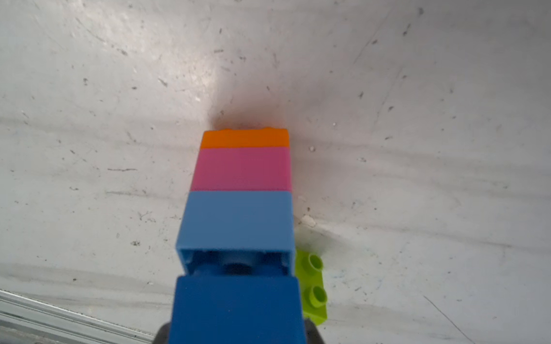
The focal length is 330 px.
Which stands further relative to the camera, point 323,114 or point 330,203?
point 330,203

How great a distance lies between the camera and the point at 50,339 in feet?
0.896

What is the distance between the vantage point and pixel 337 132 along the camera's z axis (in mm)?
125

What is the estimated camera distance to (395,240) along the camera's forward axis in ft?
0.559

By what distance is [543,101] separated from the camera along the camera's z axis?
4.64 inches

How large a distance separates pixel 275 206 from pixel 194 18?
0.058m

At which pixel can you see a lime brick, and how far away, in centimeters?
(313,286), 16.2 centimeters

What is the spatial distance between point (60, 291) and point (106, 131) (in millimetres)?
156

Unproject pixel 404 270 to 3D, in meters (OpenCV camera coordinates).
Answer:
(0.068, 0.049, 0.188)

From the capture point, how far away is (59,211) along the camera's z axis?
0.514 ft

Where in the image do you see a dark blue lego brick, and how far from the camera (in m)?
(237, 329), 0.074 m

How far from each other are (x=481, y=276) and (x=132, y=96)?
0.193 metres

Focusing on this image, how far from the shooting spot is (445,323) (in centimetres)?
22.8

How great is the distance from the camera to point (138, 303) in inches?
8.81

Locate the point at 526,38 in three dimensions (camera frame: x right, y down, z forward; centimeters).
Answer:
(7.2, -3.7, 10.4)

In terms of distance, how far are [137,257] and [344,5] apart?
0.163 metres

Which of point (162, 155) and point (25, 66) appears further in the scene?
point (162, 155)

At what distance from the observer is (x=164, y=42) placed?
10.0cm

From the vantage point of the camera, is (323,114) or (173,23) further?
(323,114)
